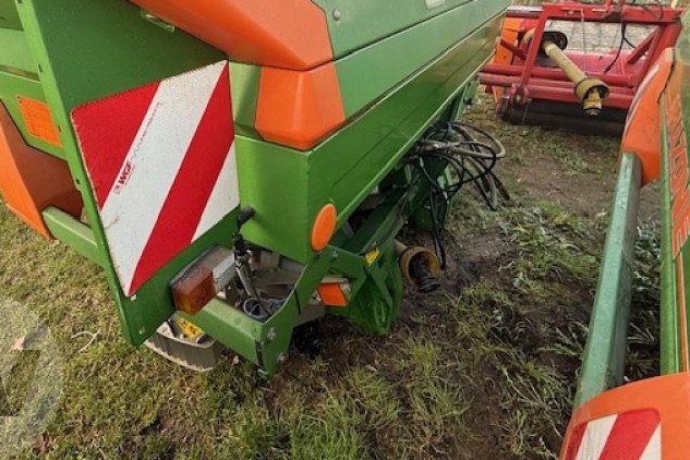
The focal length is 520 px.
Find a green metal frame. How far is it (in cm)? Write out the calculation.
Position in the image: (614, 290)
Endpoints: (596, 395), (633, 155)
Size in the image = √((633 - 596)² + (395 - 155)²) = 243 px
True size ≈ 61.0 cm
Distance from the camera = focal length · true size / size in the image = 520 · 61.0 / 243 = 130.5 cm
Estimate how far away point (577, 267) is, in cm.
237.0
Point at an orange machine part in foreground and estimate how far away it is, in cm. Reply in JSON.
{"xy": [22, 168], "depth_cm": 154.2}
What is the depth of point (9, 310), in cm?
220.5
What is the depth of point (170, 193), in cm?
113.5
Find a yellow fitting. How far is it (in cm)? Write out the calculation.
Position in the image: (576, 75)
Endpoints: (530, 29), (601, 111)
Size in the image = √((601 - 530)² + (111 - 29)²) = 108 px
True size ≈ 68.5 cm
Distance from the camera = focal length · true size / size in the image = 520 · 68.5 / 108 = 329.8 cm
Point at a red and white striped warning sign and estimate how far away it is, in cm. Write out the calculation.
Position in the image: (159, 166)
Endpoints: (126, 292), (188, 72)
Size in the image = √((188 - 126)² + (292 - 72)²) = 229 px
True size ≈ 48.7 cm
Distance from the camera = focal length · true size / size in the image = 520 · 48.7 / 229 = 110.6 cm
